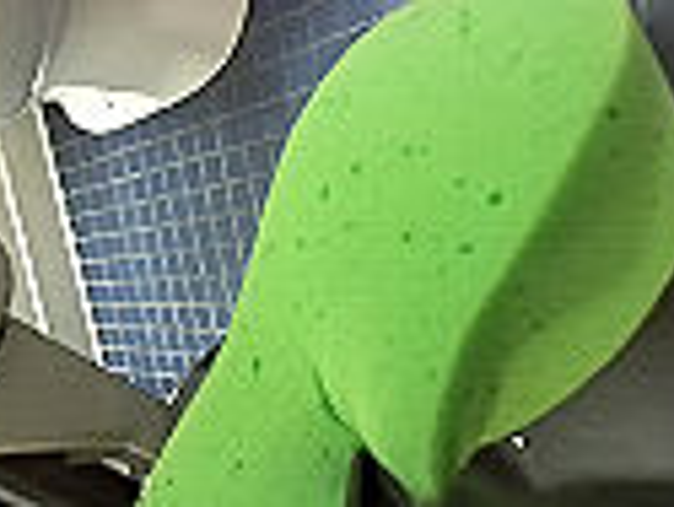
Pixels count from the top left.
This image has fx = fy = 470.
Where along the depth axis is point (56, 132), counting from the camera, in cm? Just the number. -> 104
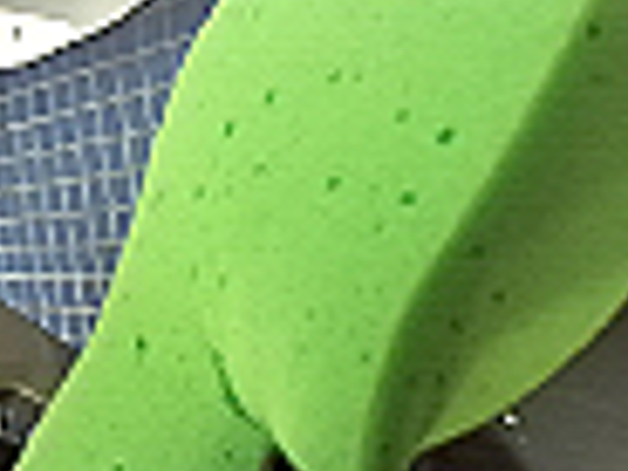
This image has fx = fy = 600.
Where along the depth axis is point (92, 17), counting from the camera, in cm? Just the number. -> 76
